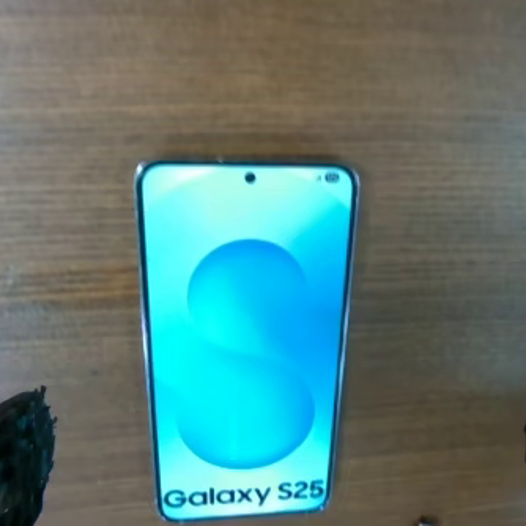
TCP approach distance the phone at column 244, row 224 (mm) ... 82
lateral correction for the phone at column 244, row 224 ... left
